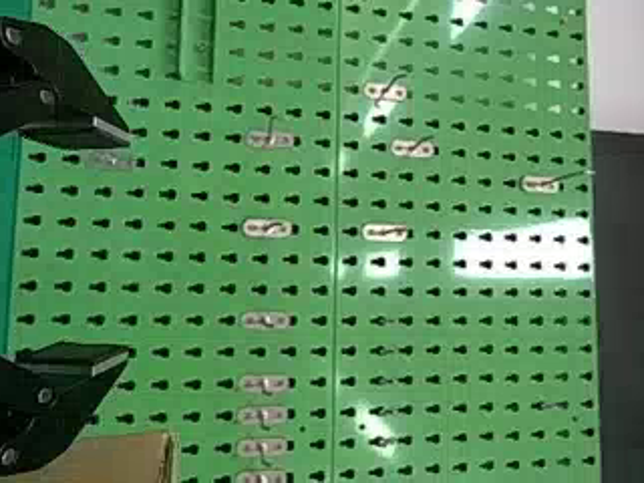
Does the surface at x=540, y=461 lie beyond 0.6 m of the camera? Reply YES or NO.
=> YES.
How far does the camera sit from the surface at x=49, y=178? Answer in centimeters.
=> 72.9 cm.
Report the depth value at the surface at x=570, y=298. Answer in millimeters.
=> 879 mm.
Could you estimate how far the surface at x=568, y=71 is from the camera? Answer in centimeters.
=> 92.3 cm.
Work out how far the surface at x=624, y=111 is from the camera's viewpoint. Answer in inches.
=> 41.8 in.
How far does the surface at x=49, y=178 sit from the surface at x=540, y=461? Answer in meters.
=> 1.053 m.
